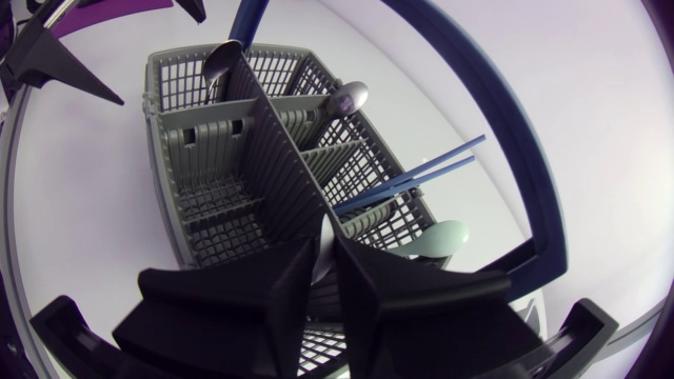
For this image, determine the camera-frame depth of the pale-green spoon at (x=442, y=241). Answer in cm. About 14.5 cm from the camera.
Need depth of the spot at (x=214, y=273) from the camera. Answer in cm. Its depth is about 4.9 cm.
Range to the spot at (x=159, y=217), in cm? 17.9 cm or so.
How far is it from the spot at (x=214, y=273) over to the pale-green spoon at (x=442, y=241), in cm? Looks like 14.4 cm.
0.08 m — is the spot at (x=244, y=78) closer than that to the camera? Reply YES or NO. NO
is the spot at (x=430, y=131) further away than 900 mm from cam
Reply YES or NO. NO
